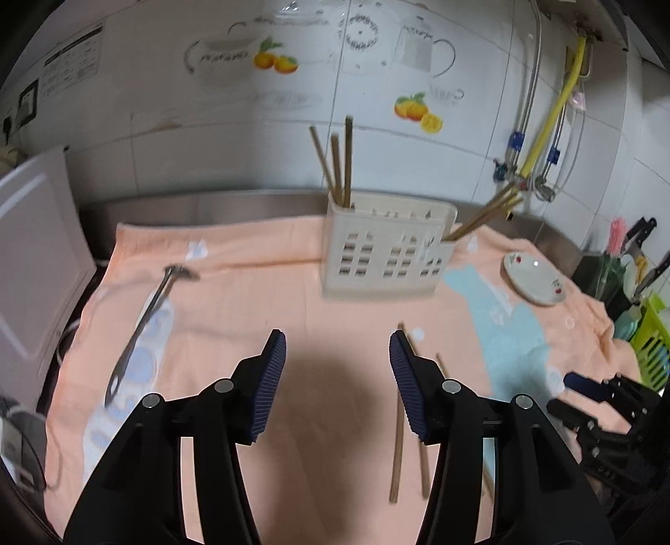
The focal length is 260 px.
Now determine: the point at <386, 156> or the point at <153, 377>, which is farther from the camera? The point at <386, 156>.
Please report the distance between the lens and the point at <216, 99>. Roughly 29 cm.
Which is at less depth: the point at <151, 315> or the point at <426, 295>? The point at <151, 315>.
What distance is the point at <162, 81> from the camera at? Roughly 24 cm.
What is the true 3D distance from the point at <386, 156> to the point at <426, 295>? Roughly 24 cm.
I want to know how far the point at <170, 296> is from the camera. Roughly 31 cm.
